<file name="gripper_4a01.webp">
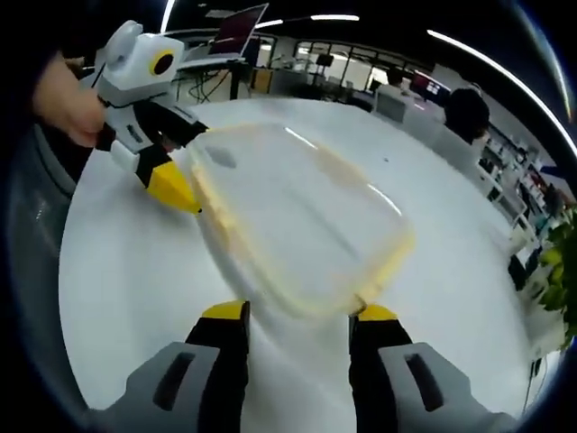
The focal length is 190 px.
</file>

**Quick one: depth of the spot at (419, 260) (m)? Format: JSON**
{"estimate_m": 0.189}

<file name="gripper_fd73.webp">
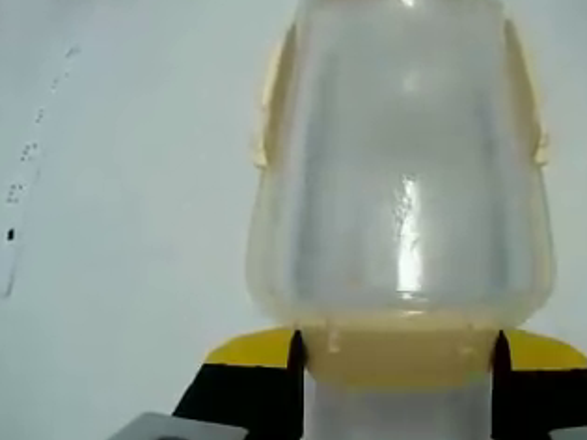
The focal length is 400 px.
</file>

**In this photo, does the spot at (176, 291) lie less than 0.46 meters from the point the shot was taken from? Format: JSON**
{"estimate": true}

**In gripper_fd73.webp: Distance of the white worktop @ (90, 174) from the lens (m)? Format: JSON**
{"estimate_m": 0.287}

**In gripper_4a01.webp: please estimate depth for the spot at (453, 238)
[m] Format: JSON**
{"estimate_m": 0.237}

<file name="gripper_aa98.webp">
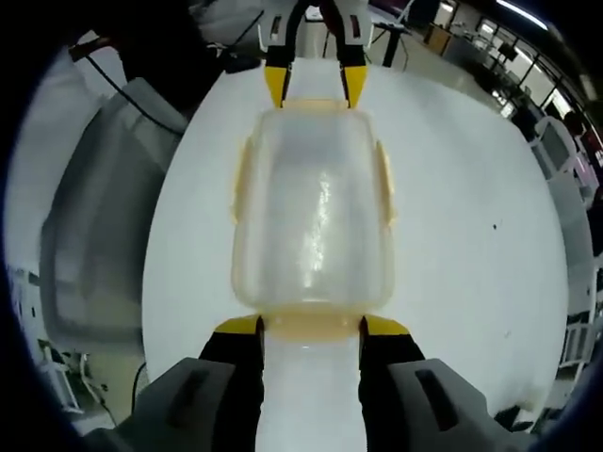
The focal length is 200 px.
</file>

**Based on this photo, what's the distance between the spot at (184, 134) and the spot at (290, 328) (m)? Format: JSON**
{"estimate_m": 0.385}

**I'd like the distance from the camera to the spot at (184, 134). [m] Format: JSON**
{"estimate_m": 0.300}

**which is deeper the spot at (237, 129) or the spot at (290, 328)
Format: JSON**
{"estimate": "spot at (237, 129)"}

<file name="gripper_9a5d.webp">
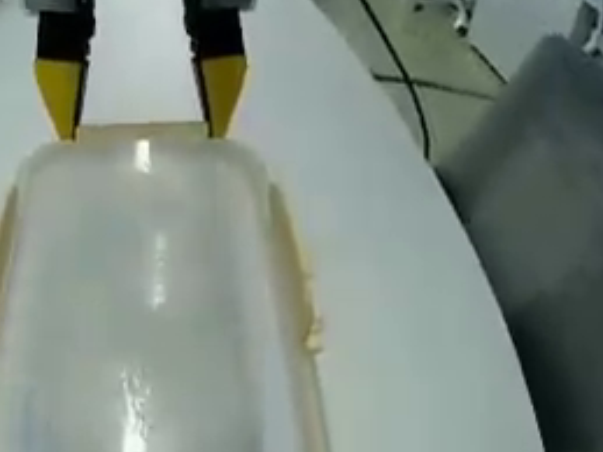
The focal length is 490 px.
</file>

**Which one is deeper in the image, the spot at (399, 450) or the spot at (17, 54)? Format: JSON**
{"estimate": "spot at (17, 54)"}

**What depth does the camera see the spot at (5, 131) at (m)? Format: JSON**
{"estimate_m": 0.363}

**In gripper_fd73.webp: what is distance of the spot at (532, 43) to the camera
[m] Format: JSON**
{"estimate_m": 0.221}

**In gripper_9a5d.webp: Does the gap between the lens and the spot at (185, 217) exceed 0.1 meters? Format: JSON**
{"estimate": true}

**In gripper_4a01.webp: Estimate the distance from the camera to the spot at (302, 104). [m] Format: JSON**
{"estimate_m": 0.620}

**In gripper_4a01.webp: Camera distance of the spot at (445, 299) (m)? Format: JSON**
{"estimate_m": 0.155}

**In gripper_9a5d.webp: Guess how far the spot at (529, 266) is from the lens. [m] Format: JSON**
{"estimate_m": 0.393}

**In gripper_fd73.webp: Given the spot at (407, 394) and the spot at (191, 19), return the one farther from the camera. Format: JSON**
{"estimate": "spot at (191, 19)"}

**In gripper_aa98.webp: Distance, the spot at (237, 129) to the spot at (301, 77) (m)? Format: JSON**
{"estimate_m": 0.218}

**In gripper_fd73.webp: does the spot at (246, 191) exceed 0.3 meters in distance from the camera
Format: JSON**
{"estimate": false}

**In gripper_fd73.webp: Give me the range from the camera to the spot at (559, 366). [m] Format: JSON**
{"estimate_m": 0.076}

